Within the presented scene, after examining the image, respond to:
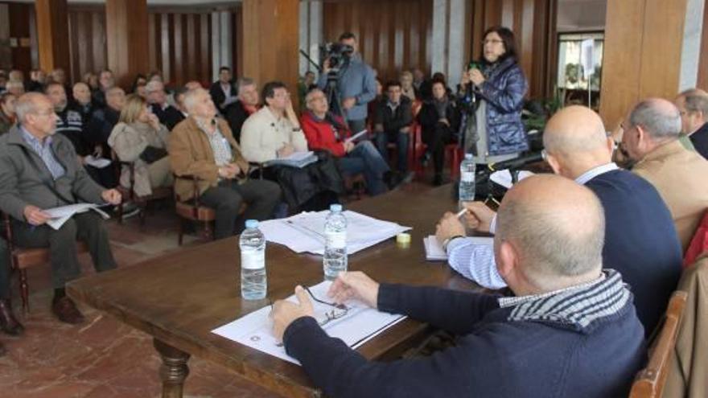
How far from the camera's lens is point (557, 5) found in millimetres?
10891

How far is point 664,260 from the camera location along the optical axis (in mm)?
1855

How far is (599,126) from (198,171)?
9.73 ft

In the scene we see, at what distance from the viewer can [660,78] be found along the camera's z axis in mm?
4398

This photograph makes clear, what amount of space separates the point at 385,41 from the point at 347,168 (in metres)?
7.80

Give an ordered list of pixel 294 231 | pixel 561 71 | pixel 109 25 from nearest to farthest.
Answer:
pixel 294 231, pixel 109 25, pixel 561 71

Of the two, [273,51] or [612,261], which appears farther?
[273,51]

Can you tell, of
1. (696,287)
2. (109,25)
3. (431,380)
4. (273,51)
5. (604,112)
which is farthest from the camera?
(109,25)

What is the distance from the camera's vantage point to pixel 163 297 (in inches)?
72.2

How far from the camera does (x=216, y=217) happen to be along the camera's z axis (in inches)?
178

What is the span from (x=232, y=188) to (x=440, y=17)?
7.14 m

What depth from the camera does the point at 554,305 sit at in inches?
46.7

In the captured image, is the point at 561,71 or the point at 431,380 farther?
the point at 561,71

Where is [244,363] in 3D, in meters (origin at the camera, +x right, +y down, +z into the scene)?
(-0.23, 0.35, 1.48)

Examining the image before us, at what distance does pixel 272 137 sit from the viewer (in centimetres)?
523

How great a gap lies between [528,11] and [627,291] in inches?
384

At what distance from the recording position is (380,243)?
238cm

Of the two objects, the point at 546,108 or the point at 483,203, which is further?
the point at 546,108

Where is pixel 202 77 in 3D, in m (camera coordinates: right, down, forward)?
(-3.66, -2.93, 16.73)

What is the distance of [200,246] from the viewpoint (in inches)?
91.2

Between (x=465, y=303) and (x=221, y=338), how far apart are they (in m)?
0.57

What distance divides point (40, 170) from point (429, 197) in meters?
2.11

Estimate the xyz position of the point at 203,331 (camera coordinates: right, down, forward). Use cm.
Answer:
(-35, 31, 162)
